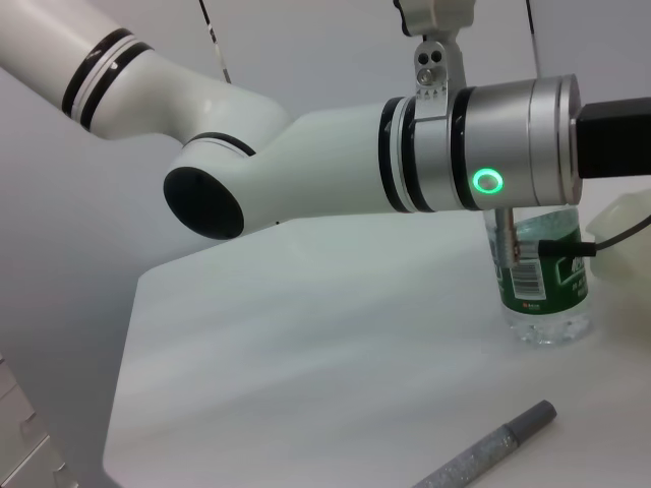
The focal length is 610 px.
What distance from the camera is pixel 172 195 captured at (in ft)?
1.185

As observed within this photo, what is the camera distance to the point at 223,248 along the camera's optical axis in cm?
81.5

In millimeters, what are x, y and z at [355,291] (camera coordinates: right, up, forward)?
(22, -44, 596)

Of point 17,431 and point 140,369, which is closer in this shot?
point 140,369

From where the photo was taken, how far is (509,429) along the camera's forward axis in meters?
0.355

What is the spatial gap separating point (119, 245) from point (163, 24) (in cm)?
28.5

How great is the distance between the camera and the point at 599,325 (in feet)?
1.454

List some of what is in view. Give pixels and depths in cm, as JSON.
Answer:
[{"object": "fruit plate", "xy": [626, 219], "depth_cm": 47.0}]

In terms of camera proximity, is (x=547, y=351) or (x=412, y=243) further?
(x=412, y=243)

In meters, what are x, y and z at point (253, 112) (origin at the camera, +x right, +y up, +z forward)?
(-0.048, 0.081, 0.374)

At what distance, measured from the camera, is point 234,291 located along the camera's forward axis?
676mm

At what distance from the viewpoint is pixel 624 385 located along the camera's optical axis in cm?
38.1

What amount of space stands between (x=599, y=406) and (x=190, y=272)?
520mm

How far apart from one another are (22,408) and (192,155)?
141.9 centimetres

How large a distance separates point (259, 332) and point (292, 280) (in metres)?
0.103

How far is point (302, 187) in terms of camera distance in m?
0.340

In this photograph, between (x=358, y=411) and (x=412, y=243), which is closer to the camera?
(x=358, y=411)

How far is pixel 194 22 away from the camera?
0.748 metres
